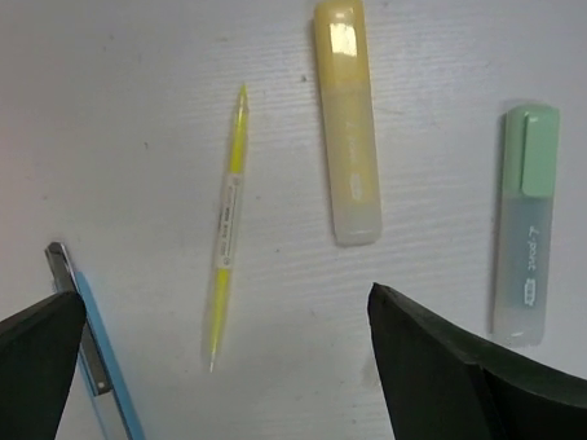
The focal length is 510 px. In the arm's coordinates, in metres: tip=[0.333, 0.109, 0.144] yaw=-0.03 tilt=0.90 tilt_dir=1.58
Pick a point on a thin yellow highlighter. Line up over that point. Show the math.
Thin yellow highlighter: pixel (233, 181)
Going straight down, the gripper lands at: (245, 275)
Error right in the picture ≈ -0.005 m
Error up in the picture ≈ 0.048 m
Picture right, in the arm's axes = (cos(yaw), sin(yaw)) = (cos(-0.03), sin(-0.03)) = (1.000, -0.030)
Picture up, in the arm's axes = (-sin(yaw), cos(yaw)) = (0.030, 1.000)
Move = error right · picture right + error up · picture up = -0.005 · (1.000, -0.030) + 0.048 · (0.030, 1.000) = (-0.004, 0.048) m
New position = tip + move = (0.333, 0.109) + (-0.004, 0.048) = (0.329, 0.157) m
Distance to move = √((-0.004)² + 0.048²) = 0.048 m
Lined up before moving (within 0.02 m)? 0.048 ≥ 0.02, so no
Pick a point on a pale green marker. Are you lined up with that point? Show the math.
Pale green marker: pixel (532, 126)
Going straight down, the gripper lands at: (245, 275)
Error right in the picture ≈ 0.141 m
Error up in the picture ≈ 0.072 m
Picture right, in the arm's axes = (cos(yaw), sin(yaw)) = (cos(-0.03), sin(-0.03)) = (1.000, -0.030)
Picture up, in the arm's axes = (-sin(yaw), cos(yaw)) = (0.030, 1.000)
Move = error right · picture right + error up · picture up = 0.141 · (1.000, -0.030) + 0.072 · (0.030, 1.000) = (0.143, 0.068) m
New position = tip + move = (0.333, 0.109) + (0.143, 0.068) = (0.476, 0.177) m
Distance to move = √(0.143² + 0.068²) = 0.158 m
Lined up (within 0.02 m)? 0.158 ≥ 0.02, so no
